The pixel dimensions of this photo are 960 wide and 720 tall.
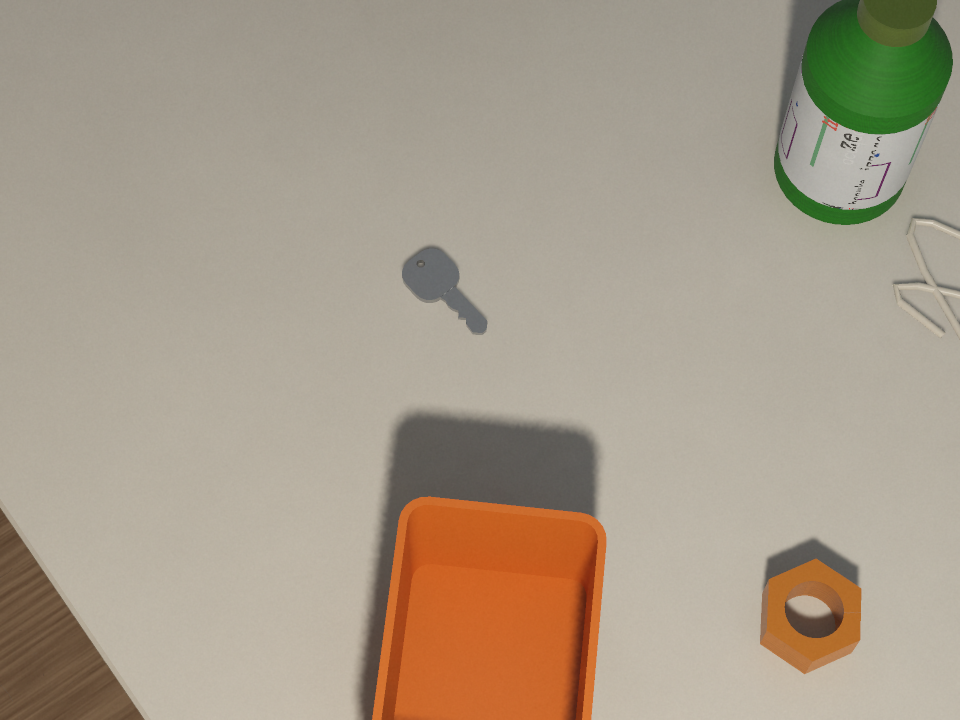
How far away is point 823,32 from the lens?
82.4 cm

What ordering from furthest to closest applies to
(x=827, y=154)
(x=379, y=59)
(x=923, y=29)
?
(x=379, y=59), (x=827, y=154), (x=923, y=29)

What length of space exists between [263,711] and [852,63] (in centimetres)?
36.3

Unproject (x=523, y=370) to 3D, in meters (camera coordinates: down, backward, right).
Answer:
(0.005, -0.873, 0.019)

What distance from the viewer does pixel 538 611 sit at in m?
0.825

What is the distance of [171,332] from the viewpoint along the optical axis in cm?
87.9

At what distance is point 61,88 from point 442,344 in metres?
0.226

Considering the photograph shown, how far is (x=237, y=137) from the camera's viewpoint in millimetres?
920

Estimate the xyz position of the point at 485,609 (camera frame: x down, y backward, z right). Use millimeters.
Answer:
(105, -825, 2)

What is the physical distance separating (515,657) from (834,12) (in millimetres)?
303

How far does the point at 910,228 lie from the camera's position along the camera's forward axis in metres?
0.900

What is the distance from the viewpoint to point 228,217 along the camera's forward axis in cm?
90.3

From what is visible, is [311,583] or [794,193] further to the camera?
[794,193]

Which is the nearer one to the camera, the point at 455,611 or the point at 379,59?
the point at 455,611

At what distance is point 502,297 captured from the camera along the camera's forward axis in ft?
2.912

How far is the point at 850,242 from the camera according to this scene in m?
0.900

